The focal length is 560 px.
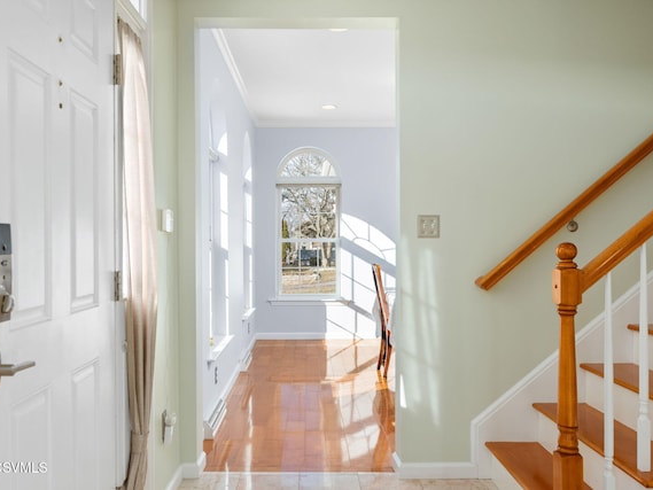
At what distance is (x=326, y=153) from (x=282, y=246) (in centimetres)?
135

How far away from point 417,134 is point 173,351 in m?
1.65

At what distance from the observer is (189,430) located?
284 centimetres

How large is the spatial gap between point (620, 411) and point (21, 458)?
228 centimetres

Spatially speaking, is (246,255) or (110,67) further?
(246,255)

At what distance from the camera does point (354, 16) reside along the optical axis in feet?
9.35

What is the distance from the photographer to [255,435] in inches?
138

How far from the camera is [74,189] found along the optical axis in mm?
1689

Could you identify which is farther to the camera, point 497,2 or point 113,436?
point 497,2

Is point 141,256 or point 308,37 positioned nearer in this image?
point 141,256

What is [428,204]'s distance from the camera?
9.43ft

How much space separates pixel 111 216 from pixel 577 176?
2.26 meters

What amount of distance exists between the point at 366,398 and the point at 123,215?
9.48 ft

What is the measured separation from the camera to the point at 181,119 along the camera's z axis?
2.83 metres

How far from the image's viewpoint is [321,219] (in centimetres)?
738

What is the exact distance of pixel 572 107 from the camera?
2888 millimetres

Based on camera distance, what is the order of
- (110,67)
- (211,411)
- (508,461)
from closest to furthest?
(110,67) < (508,461) < (211,411)

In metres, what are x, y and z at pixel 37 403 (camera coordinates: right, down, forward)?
(-0.77, 0.42, 1.47)

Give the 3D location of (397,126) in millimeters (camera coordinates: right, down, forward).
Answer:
(370, -616, 2910)

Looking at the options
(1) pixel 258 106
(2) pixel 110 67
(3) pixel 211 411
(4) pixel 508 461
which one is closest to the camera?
(2) pixel 110 67

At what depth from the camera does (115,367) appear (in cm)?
201

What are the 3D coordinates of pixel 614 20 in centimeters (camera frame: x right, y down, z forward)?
(147, -115, 287)

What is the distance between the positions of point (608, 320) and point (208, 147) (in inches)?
112
